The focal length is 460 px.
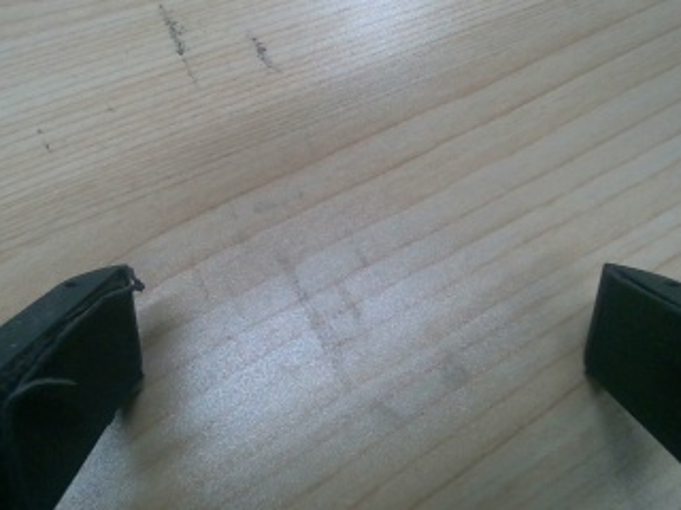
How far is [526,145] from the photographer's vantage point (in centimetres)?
12.4

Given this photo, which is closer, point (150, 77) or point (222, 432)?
point (222, 432)

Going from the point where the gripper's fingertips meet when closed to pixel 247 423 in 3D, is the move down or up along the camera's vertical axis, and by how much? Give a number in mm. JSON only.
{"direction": "down", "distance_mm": 28}

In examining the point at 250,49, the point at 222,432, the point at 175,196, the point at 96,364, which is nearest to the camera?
the point at 96,364

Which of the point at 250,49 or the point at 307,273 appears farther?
the point at 250,49

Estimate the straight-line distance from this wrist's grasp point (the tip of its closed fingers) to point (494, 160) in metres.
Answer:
0.048

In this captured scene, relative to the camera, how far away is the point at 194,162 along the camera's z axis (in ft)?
0.379

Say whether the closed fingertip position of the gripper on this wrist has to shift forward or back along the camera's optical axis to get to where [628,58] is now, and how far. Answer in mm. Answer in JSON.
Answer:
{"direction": "forward", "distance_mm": 25}

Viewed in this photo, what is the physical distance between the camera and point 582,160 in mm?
123

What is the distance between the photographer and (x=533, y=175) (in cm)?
12.0

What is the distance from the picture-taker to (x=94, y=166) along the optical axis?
0.113m

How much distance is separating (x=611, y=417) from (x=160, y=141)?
0.400 ft

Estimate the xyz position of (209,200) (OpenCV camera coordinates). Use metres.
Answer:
(-0.032, -0.013, 0.111)

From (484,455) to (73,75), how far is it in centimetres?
14.1

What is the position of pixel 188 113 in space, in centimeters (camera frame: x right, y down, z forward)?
(-4.1, -3.8, 12.1)

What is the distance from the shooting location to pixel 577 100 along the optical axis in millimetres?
131

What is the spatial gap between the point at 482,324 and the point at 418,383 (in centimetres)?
2.0

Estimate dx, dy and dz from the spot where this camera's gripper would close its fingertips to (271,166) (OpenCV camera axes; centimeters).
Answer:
(-2.1, -2.9, 0.3)

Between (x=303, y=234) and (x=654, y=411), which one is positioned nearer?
(x=654, y=411)

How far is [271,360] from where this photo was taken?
97 millimetres

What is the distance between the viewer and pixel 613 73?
136mm

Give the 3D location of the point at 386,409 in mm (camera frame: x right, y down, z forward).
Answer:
(9, 31, 94)

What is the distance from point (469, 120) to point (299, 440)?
92 mm

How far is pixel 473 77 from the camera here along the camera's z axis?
13.2 cm

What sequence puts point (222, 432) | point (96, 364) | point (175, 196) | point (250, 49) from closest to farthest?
1. point (96, 364)
2. point (222, 432)
3. point (175, 196)
4. point (250, 49)

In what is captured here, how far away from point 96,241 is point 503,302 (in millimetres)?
95

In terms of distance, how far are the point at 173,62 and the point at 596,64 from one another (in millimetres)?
122
